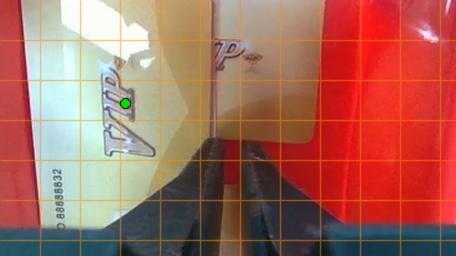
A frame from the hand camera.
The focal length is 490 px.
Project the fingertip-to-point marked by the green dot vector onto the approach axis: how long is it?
0.6 inches
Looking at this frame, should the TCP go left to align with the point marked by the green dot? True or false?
true
